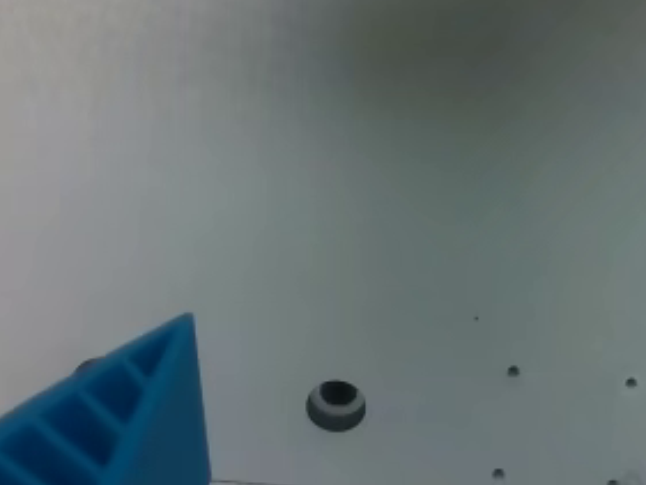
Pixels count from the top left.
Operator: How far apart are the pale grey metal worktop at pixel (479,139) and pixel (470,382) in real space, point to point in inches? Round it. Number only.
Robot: 3
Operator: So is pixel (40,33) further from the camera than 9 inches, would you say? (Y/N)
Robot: Y.
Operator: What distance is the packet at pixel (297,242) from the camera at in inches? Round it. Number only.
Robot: Can't see any packet.
